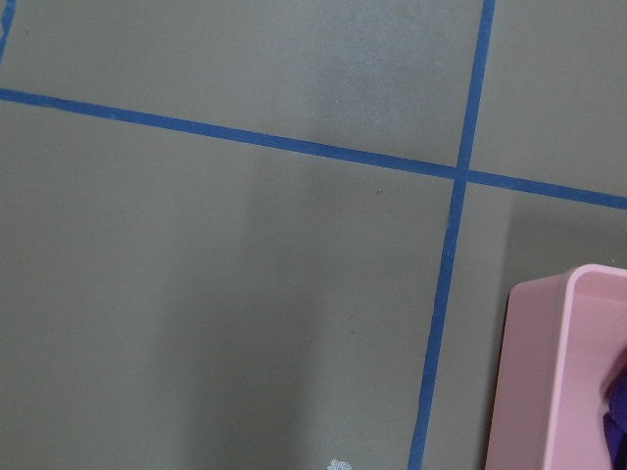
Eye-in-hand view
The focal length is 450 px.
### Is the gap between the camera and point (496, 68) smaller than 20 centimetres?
Nope

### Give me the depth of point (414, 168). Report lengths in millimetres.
About 368 millimetres.

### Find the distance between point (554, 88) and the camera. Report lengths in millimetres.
It's roughly 372 millimetres from the lens.

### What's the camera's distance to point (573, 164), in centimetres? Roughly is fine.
37 centimetres from the camera.

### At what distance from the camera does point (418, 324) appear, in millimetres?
Close to 355 millimetres.

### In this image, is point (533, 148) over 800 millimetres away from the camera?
Nope

